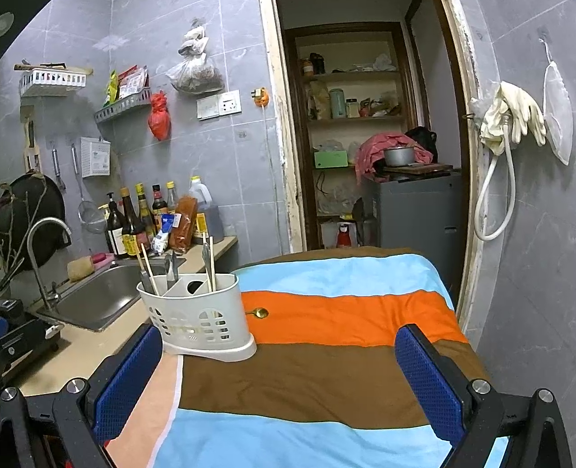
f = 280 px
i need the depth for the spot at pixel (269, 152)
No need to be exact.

Roughly 0.95 m from the viewpoint.

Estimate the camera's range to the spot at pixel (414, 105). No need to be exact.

About 1.82 m.

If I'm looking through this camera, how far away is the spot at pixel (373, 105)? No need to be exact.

Around 2.00 m.

